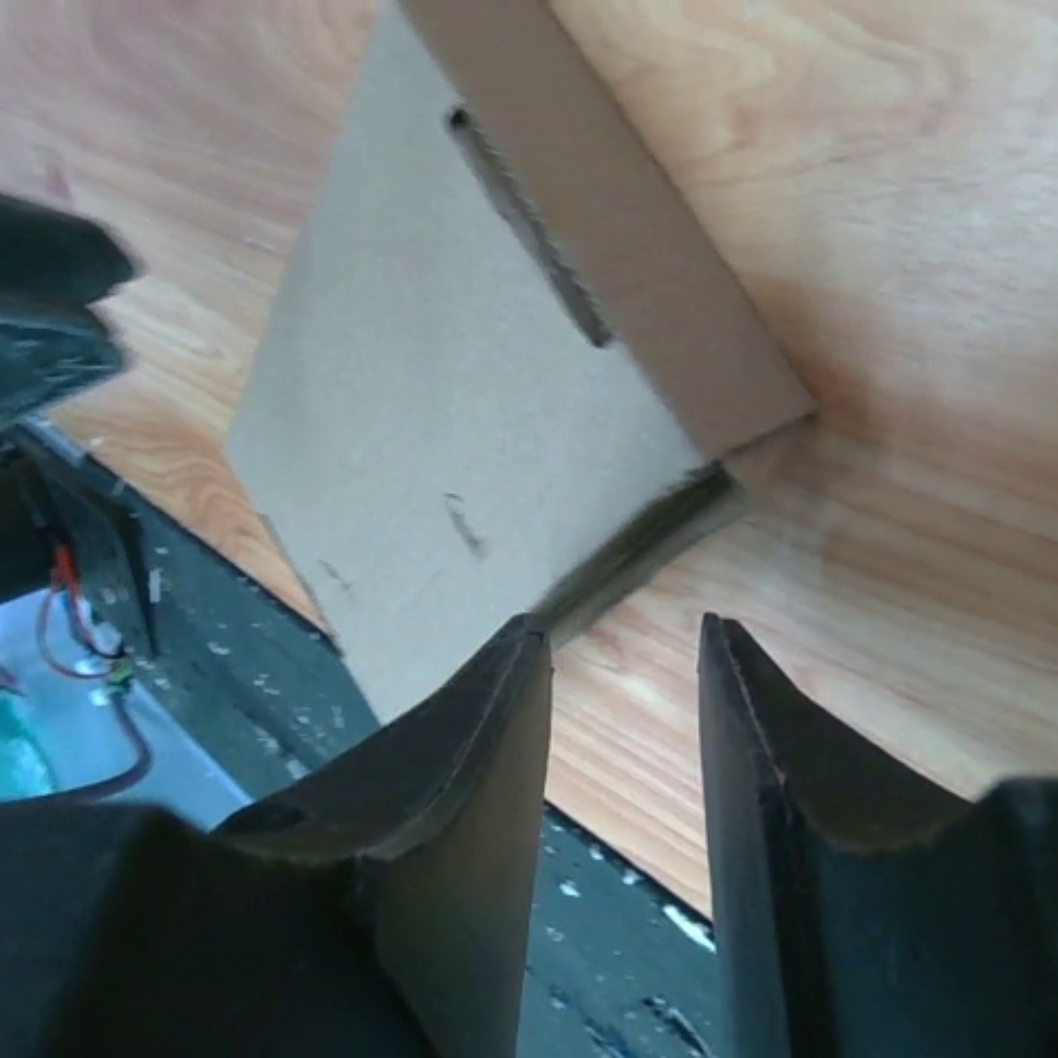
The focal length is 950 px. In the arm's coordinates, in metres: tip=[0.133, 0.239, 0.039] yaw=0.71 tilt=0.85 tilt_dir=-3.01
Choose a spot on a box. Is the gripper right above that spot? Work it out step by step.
Box: pixel (519, 380)
Going straight down, the gripper lands at: (701, 573)
Error right in the picture: about -0.012 m
Error up in the picture: about 0.039 m
Picture right, in the arm's axes = (cos(yaw), sin(yaw)) = (cos(0.71), sin(0.71)) = (0.758, 0.652)
Picture up, in the arm's axes = (-sin(yaw), cos(yaw)) = (-0.652, 0.758)
Move = error right * picture right + error up * picture up = -0.012 * (0.758, 0.652) + 0.039 * (-0.652, 0.758) = (-0.035, 0.022) m
Target = tip + move = (0.133, 0.239) + (-0.035, 0.022) = (0.098, 0.261) m
Distance to move = sqrt((-0.035)^2 + 0.022^2) = 0.041 m
Lined up (within 0.02 m)? 0.041 >= 0.02, so no
